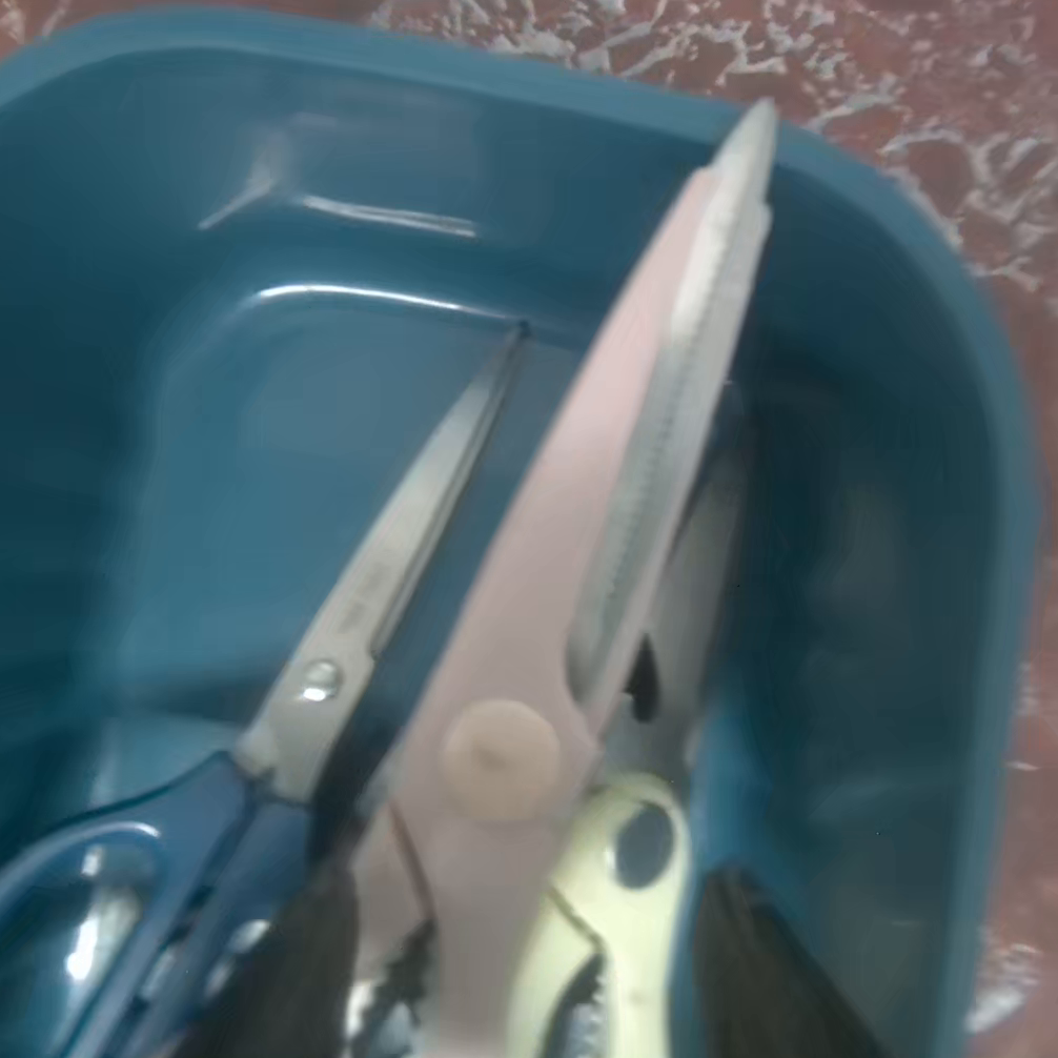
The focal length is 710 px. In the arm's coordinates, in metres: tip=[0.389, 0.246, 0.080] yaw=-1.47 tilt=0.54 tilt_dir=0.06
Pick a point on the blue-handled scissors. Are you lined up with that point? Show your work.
Blue-handled scissors: pixel (184, 863)
Spot straight below the gripper: (526, 903)
Offset right in the picture ~ -0.062 m
Offset up in the picture ~ -0.009 m, after correcting for the viewing angle (in raw pixels, the point is above the landing spot)
Picture right, in the arm's axes = (cos(yaw), sin(yaw)) = (cos(-1.47), sin(-1.47)) = (0.101, -0.995)
Picture up, in the arm's axes = (-sin(yaw), cos(yaw)) = (0.995, 0.101)
Move = offset right * picture right + offset up * picture up = -0.062 * (0.101, -0.995) + (-0.009) * (0.995, 0.101) = (-0.015, 0.061) m
Target = tip + move = (0.389, 0.246) + (-0.015, 0.061) = (0.374, 0.307) m
Length of the move = sqrt((-0.015)**2 + 0.061**2) = 0.063 m
Lined up (within 0.02 m)? 0.063 >= 0.02, so no
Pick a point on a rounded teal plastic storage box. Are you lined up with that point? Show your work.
Rounded teal plastic storage box: pixel (191, 263)
Spot straight below the gripper: (526, 903)
Offset right in the picture ~ -0.066 m
Offset up in the picture ~ 0.096 m
Picture right, in the arm's axes = (cos(yaw), sin(yaw)) = (cos(-1.47), sin(-1.47)) = (0.101, -0.995)
Picture up, in the arm's axes = (-sin(yaw), cos(yaw)) = (0.995, 0.101)
Move = offset right * picture right + offset up * picture up = -0.066 * (0.101, -0.995) + 0.096 * (0.995, 0.101) = (0.089, 0.075) m
Target = tip + move = (0.389, 0.246) + (0.089, 0.075) = (0.478, 0.321) m
Length of the move = sqrt(0.089**2 + 0.075**2) = 0.116 m
Lined up (within 0.02 m)? 0.116 >= 0.02, so no
